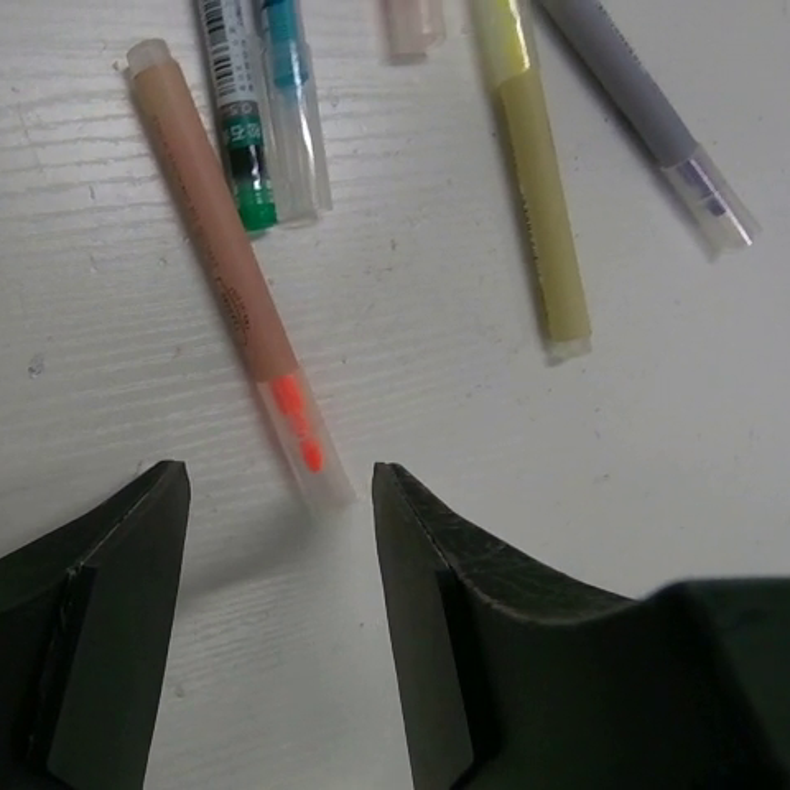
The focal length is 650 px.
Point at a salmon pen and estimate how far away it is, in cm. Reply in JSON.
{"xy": [226, 272], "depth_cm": 15.4}
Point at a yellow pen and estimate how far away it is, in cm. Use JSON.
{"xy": [535, 199], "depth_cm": 18.3}
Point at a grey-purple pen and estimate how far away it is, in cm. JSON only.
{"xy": [639, 107], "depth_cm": 19.2}
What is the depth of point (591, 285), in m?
0.20
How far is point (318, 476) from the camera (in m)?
0.17
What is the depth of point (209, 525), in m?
0.16
